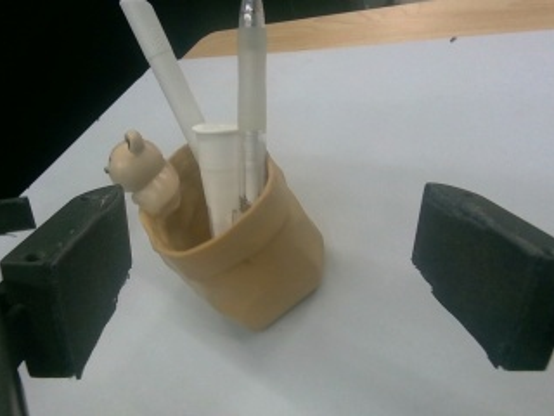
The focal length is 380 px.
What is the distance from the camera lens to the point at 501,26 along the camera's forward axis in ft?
1.017

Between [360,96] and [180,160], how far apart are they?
0.531 ft

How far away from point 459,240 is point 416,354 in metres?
0.108

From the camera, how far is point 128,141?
0.524ft

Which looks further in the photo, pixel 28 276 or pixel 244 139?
pixel 244 139

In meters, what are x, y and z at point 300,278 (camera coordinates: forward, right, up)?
(0.181, 0.011, -0.033)

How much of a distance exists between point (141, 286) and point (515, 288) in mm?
234

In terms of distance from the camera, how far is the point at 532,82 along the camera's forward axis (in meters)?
0.237

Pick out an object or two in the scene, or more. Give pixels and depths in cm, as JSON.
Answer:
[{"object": "pens", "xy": [251, 96], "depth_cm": 14.9}, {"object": "soft pouch", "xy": [243, 260], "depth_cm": 15.4}]

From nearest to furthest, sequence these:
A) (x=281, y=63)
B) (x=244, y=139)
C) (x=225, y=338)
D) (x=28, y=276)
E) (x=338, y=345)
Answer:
(x=28, y=276) → (x=244, y=139) → (x=338, y=345) → (x=225, y=338) → (x=281, y=63)

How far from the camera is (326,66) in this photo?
0.338 metres

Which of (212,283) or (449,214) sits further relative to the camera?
(212,283)

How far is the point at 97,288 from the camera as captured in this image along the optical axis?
7.7 centimetres

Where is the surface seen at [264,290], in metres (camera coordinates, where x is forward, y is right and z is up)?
(0.170, -0.006, -0.037)

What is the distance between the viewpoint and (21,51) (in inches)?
22.51

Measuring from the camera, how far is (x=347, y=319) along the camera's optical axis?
0.605 ft

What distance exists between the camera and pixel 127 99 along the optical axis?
1.574 feet
